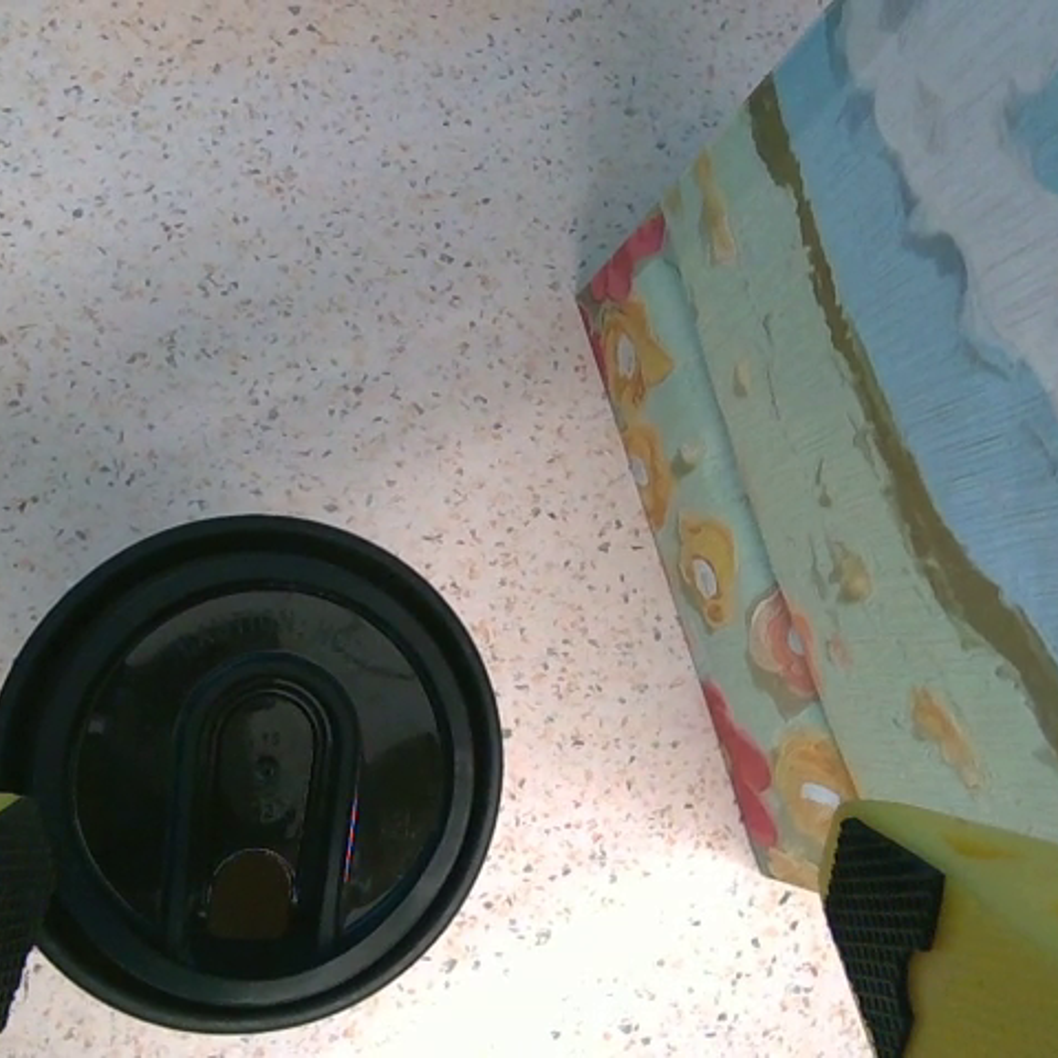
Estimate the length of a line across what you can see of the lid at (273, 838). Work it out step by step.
True size ≈ 8.4 cm
Edge pixels: (165, 532), (334, 1010)
Apparent size = √((334 − 165)² + (1010 − 532)²) = 507 px
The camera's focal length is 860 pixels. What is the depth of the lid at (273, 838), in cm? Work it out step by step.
Depth = focal length × true size / apparent size = 860 × 8.4 / 507 = 14.2 cm
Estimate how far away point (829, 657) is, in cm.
21.9
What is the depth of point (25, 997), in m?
0.229
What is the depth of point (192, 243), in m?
0.280
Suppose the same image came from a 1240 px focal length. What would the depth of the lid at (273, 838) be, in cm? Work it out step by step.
Depth = focal length × true size / apparent size = 1240 × 8.4 / 507 = 20.5 cm
